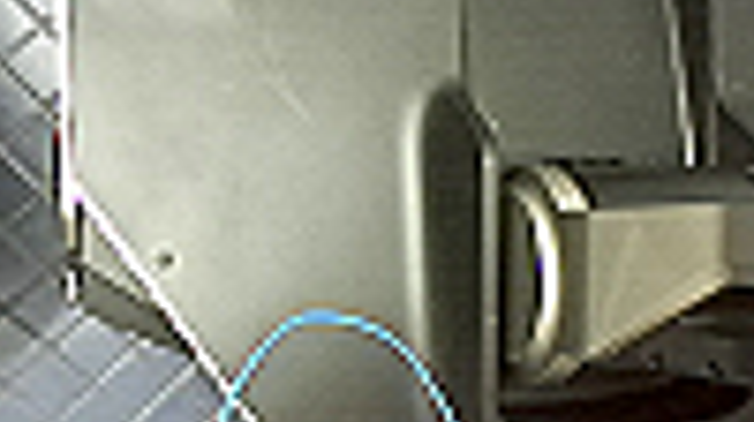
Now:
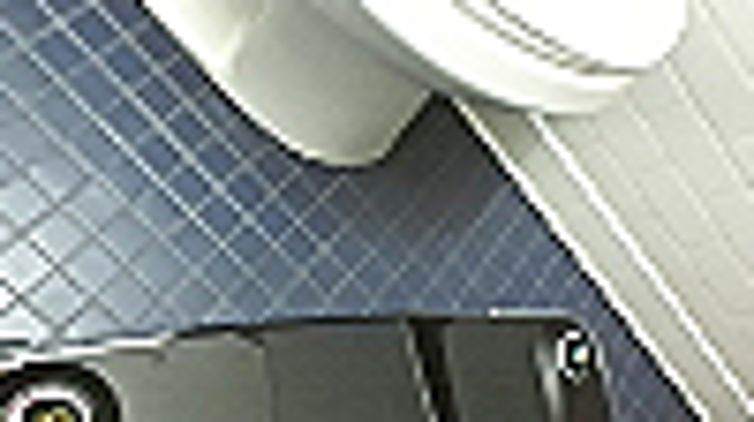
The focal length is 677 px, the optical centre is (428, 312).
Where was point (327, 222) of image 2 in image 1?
out of view
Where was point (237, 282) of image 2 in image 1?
out of view
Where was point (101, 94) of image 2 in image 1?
out of view
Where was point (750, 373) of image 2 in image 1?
out of view
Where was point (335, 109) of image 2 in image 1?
out of view
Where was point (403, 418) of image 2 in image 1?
out of view
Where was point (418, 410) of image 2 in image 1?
out of view
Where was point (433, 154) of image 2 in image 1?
out of view
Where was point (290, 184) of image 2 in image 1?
out of view
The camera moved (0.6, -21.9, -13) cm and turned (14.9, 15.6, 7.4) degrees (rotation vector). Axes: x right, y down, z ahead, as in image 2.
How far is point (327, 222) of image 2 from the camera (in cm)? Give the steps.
In image 1: out of view, so can't triangulate
Depth ≈ 95.8 cm
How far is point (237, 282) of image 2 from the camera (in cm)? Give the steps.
In image 1: out of view, so can't triangulate
Depth ≈ 87.2 cm
